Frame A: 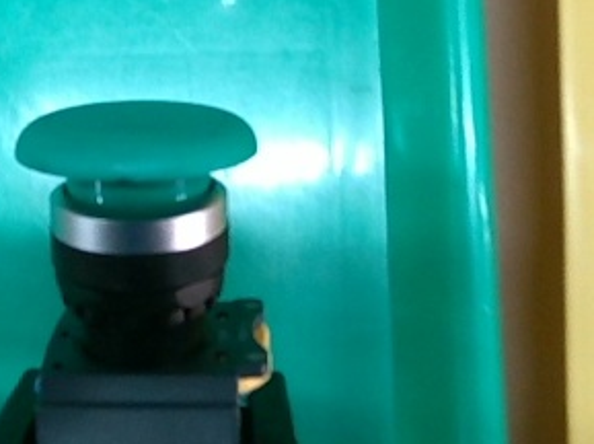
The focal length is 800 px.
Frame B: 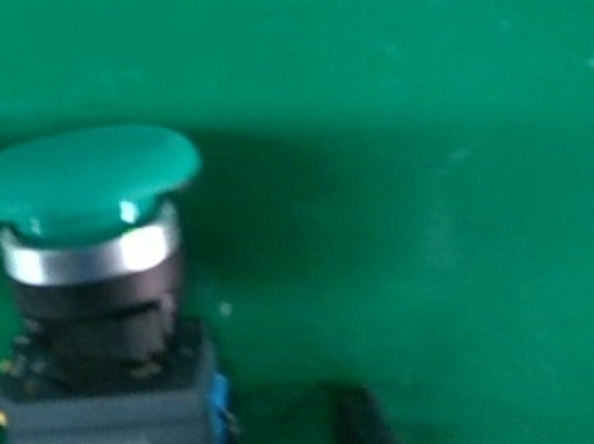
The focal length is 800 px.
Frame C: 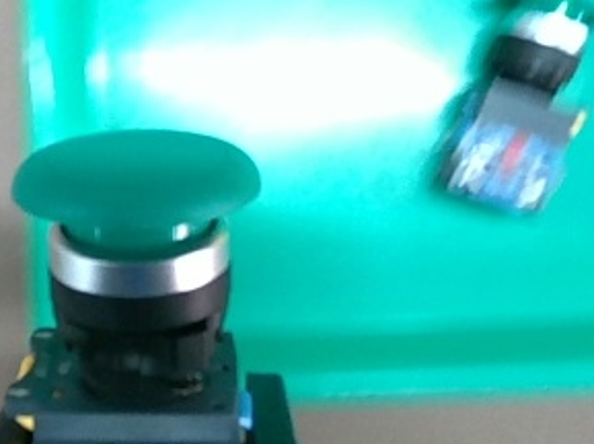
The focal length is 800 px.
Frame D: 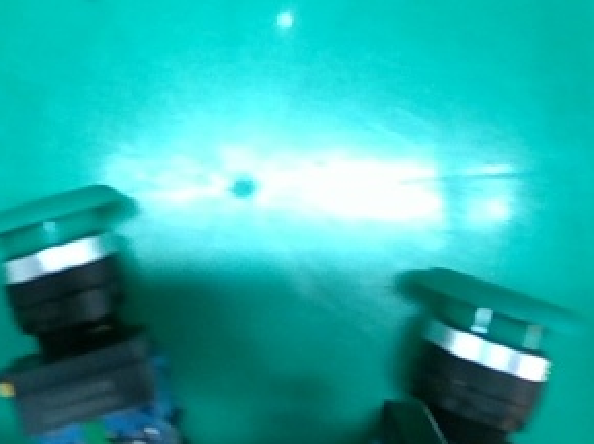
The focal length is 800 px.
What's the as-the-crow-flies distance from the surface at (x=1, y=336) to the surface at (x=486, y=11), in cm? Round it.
16 centimetres
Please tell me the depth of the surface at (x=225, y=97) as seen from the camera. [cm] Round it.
22 centimetres
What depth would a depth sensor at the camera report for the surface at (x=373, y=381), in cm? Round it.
22 centimetres
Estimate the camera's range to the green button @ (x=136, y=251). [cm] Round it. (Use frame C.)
12 centimetres
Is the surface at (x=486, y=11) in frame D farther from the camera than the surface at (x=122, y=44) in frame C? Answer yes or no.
no
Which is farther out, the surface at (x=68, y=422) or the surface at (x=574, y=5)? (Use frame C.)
the surface at (x=574, y=5)
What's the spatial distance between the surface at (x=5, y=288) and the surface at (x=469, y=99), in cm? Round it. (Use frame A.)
13 centimetres
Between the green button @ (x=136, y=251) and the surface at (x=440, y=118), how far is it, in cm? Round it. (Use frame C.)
21 centimetres
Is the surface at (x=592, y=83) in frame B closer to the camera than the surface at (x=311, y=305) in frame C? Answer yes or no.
yes
